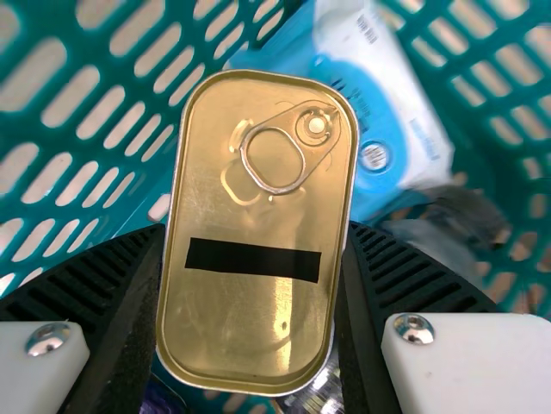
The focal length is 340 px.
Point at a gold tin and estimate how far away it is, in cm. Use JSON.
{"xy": [245, 320], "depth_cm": 11.1}
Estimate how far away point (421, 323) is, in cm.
6.8
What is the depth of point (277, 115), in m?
0.117
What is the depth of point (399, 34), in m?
0.202
